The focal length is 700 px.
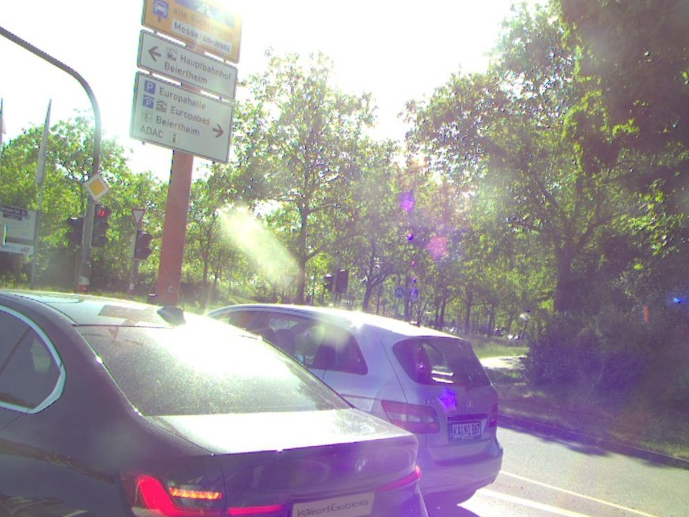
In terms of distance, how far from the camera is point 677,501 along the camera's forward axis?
7.59 metres

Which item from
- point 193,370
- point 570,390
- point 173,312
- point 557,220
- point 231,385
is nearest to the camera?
point 193,370

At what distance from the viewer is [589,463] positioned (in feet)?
31.4

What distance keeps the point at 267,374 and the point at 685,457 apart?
9.36 m

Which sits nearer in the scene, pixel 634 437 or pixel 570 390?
pixel 634 437

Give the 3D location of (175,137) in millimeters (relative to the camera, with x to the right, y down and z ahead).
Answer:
(-3091, -2123, 13661)

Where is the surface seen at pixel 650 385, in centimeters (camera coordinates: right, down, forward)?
(679, 269, 1468)

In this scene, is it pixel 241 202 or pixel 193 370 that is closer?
pixel 193 370

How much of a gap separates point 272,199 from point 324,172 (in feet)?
9.44

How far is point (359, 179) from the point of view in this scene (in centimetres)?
3414

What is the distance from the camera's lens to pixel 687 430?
12.2m

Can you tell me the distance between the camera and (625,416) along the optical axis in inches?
535

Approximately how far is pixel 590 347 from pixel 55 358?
15411 mm

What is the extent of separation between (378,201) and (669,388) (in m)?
20.3

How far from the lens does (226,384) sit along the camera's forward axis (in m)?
2.99

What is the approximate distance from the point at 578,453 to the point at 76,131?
38707mm

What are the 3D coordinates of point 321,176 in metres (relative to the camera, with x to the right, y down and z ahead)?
(-1.13, -4.11, 38.02)

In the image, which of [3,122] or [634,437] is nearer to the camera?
[634,437]

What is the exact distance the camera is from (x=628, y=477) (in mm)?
8854

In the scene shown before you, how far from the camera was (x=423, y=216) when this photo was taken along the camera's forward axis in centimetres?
3097

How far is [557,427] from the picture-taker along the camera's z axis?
12.4 meters

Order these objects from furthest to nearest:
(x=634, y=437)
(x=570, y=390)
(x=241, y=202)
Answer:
(x=241, y=202) → (x=570, y=390) → (x=634, y=437)

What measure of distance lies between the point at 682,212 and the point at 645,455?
4.09 m
